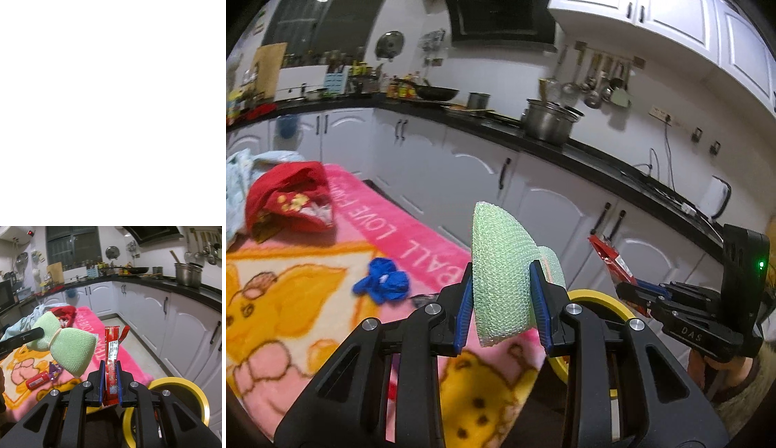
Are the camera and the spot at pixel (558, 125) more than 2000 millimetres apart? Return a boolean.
False
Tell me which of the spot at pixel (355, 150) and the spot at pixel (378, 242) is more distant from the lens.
The spot at pixel (355, 150)
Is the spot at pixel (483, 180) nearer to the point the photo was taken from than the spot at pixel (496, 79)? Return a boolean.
True
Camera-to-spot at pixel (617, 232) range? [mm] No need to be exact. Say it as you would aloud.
Six hundred forty millimetres
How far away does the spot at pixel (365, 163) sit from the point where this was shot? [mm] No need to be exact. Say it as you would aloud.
One thousand three hundred seventy-four millimetres
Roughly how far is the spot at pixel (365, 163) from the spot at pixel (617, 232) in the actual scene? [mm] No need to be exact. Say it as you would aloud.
One thousand seven hundred four millimetres
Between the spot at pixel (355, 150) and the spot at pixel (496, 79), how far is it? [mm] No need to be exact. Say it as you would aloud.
One thousand one hundred fifty-five millimetres
